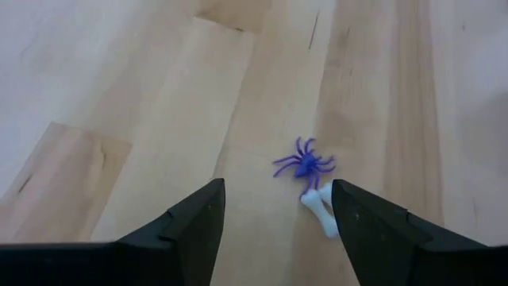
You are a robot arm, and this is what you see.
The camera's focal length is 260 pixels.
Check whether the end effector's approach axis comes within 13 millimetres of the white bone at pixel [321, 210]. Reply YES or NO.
NO
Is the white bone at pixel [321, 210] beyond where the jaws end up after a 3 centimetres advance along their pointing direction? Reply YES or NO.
NO
